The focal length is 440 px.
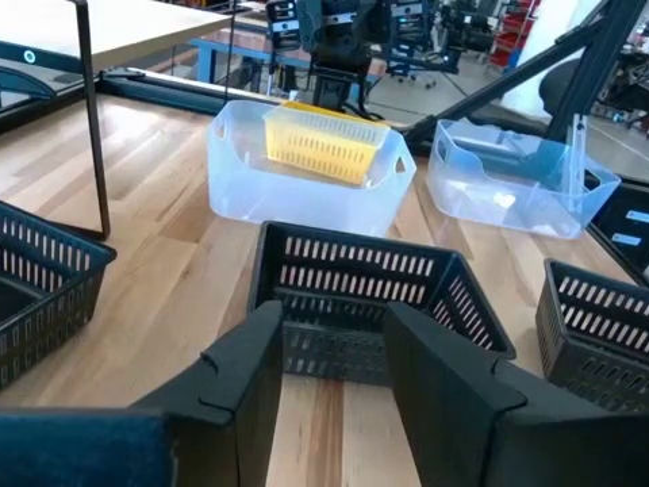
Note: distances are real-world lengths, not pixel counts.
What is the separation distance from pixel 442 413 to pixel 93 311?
0.893 feet

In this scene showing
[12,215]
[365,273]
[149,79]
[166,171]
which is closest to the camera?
[12,215]

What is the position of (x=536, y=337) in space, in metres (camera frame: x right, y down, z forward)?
(0.171, 0.076, 0.362)

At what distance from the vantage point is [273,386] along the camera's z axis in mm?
88

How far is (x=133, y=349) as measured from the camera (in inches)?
10.41

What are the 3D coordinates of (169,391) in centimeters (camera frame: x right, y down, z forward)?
(-2.2, 2.1, 6.1)

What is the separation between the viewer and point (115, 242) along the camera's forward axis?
0.352m

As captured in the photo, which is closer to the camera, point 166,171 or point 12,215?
point 12,215

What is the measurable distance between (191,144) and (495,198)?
384 millimetres

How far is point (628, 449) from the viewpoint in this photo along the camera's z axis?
0.131ft

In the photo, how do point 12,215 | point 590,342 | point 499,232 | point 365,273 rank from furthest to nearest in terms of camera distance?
point 499,232 → point 590,342 → point 365,273 → point 12,215

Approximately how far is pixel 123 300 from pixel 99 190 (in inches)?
3.59

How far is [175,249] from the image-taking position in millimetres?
362

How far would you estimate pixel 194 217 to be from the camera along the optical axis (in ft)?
1.358

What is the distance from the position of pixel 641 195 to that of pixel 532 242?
1.168 feet

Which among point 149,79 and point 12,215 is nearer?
point 12,215

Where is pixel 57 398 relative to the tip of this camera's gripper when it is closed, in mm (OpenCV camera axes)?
(-149, 64, 117)

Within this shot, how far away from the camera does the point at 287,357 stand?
10.21 inches

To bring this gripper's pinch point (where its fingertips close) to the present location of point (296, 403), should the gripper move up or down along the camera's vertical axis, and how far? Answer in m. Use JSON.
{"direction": "down", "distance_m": 0.075}

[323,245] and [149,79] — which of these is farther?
[149,79]

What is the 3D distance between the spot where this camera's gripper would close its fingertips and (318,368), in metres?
0.165

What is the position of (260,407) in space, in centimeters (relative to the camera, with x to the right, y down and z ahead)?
(-1.1, 2.7, 7.2)

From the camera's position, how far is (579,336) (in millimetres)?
371

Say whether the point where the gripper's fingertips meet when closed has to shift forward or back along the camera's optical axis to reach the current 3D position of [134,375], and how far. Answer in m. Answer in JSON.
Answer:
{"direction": "forward", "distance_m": 0.140}

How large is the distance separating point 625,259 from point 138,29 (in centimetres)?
57.1

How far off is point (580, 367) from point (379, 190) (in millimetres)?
206

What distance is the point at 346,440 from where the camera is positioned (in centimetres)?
24.4
